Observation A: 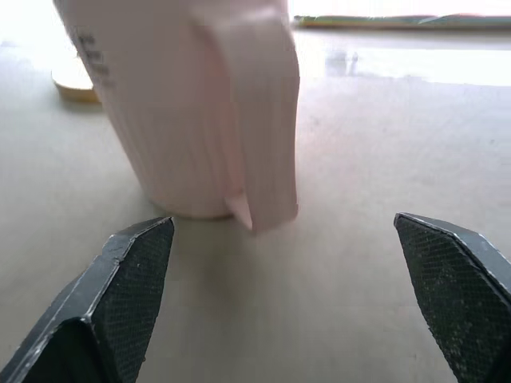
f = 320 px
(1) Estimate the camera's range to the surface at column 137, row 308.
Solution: Approx. 7.1 cm
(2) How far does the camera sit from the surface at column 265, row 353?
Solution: Approx. 9.8 cm
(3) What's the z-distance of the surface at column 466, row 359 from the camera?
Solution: Approx. 6.7 cm
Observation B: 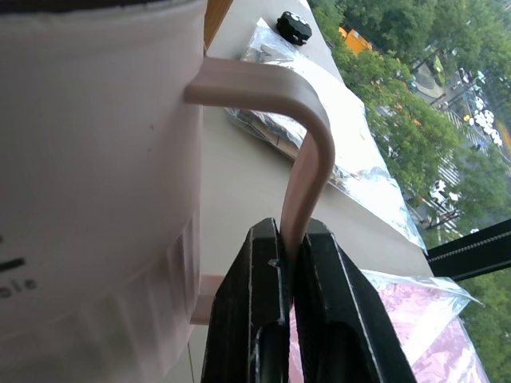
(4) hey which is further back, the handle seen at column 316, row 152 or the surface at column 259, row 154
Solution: The surface at column 259, row 154
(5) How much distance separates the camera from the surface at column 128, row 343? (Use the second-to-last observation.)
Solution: Approx. 6.4 cm
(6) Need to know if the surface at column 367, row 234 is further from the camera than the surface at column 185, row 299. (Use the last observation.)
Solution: Yes
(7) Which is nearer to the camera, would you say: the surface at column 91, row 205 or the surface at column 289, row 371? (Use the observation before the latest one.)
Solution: The surface at column 289, row 371
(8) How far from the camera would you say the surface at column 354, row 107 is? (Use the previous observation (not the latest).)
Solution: Approx. 22.1 cm
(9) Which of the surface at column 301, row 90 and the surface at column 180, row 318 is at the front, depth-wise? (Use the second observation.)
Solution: The surface at column 301, row 90
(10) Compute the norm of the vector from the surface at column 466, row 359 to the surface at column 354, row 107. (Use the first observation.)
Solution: Approx. 18.3 cm
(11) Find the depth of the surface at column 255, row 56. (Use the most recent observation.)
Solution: Approx. 41.6 cm
